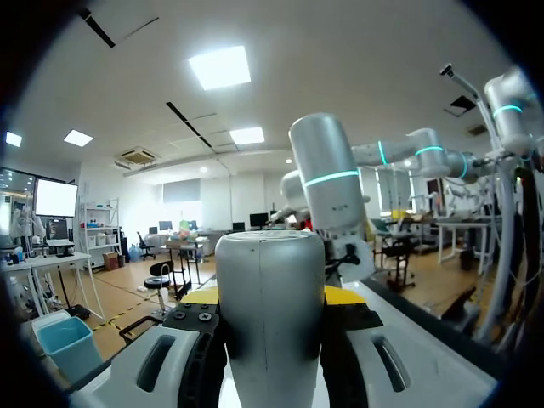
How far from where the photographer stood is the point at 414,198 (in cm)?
395.4

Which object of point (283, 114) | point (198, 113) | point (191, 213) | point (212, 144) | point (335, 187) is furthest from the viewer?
point (191, 213)

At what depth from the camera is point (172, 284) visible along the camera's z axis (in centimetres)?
222.4

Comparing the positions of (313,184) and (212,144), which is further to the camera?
(212,144)

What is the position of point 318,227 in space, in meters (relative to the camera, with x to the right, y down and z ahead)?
(0.067, 0.027, 0.279)

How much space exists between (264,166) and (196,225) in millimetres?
2587

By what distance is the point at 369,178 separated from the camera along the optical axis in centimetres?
453.5

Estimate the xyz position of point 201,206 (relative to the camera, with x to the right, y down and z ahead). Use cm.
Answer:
(-213.7, -12.0, 487.3)

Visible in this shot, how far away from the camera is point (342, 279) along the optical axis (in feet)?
0.840

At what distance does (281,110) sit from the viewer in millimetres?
2487

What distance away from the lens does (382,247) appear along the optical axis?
233.3cm

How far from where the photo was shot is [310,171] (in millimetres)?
268

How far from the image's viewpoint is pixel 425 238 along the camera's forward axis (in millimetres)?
3284

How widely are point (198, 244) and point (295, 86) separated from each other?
2.450 metres

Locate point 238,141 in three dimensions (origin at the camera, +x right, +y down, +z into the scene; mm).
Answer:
(-765, -1393, 3405)

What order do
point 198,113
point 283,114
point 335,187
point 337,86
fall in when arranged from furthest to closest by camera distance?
point 283,114 > point 198,113 > point 337,86 > point 335,187

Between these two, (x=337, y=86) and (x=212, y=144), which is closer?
(x=337, y=86)

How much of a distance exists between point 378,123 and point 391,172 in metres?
1.982

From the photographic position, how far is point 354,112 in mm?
2470

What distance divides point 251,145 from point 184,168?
6.715 feet

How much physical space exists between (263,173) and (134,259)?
14.656 feet

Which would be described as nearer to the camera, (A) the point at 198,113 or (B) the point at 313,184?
(B) the point at 313,184

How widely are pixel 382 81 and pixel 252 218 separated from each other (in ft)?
13.906
